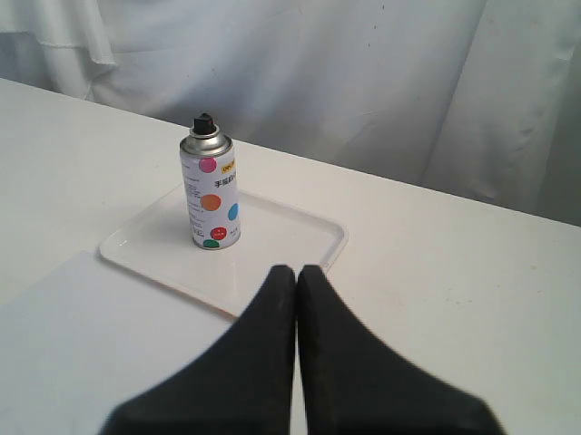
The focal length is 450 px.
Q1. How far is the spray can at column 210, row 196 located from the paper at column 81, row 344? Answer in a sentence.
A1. I'd say 19.0 centimeters.

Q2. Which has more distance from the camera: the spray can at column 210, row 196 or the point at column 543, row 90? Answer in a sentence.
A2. I think the point at column 543, row 90.

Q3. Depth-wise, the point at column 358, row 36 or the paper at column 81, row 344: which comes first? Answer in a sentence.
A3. The paper at column 81, row 344 is closer.

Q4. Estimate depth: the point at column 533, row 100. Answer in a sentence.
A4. That's 71.8 centimeters.

